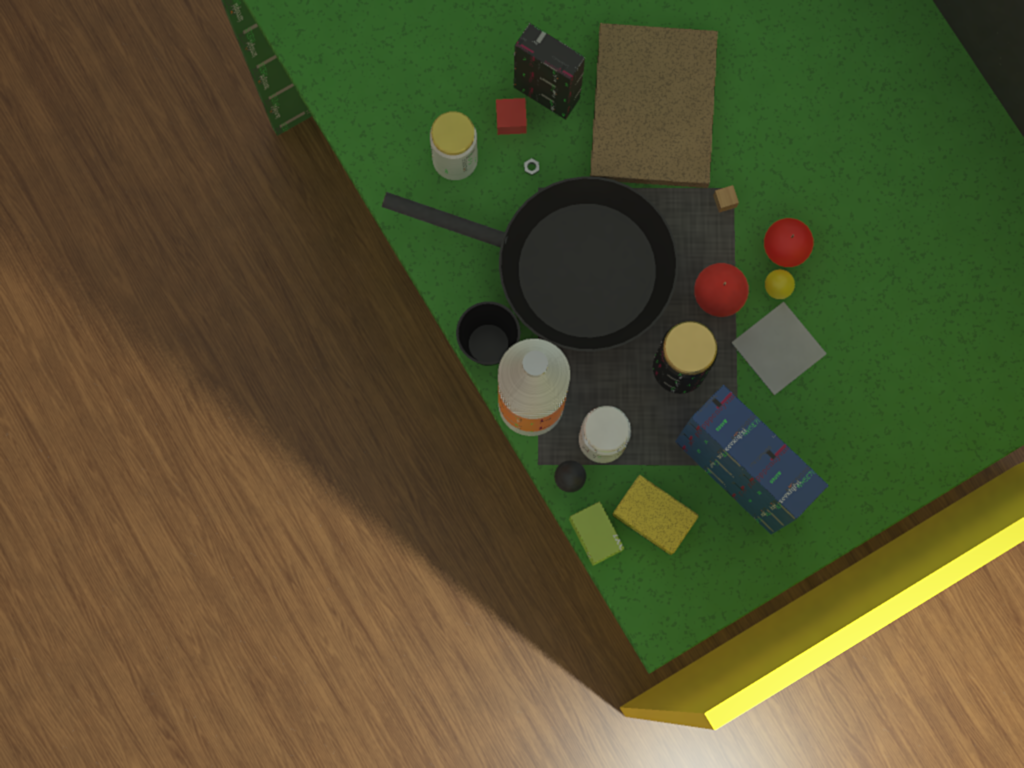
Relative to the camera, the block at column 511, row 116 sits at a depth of 8.4 feet.
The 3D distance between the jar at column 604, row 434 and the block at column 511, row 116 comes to 1.5 feet.
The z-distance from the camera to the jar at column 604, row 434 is 8.0 feet.
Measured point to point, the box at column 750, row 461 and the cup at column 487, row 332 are 1.4 feet apart.
